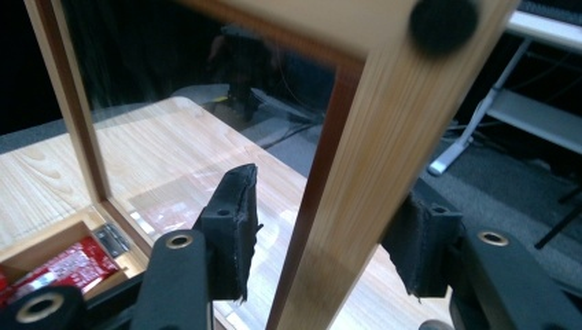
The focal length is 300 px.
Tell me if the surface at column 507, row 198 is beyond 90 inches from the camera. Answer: no
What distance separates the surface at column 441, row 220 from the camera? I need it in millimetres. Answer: About 70 millimetres.
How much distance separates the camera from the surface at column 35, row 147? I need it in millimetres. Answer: 410 millimetres.
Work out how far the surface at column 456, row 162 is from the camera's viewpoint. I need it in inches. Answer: I'd say 62.6 inches.
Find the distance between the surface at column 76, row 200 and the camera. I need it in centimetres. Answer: 35.6 centimetres from the camera.
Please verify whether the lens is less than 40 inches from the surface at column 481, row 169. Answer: no
